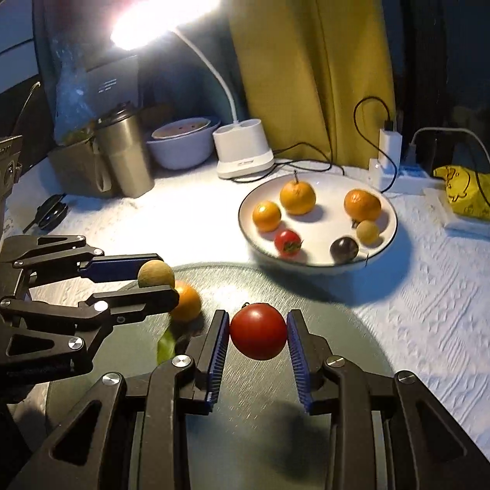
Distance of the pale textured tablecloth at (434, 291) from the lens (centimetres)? Approximately 18.2 cm.
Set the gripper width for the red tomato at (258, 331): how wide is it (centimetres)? roughly 3.0 cm
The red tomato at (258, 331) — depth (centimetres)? It's about 10.9 cm away.
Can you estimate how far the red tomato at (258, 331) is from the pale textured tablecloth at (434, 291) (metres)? Close to 0.185 m.
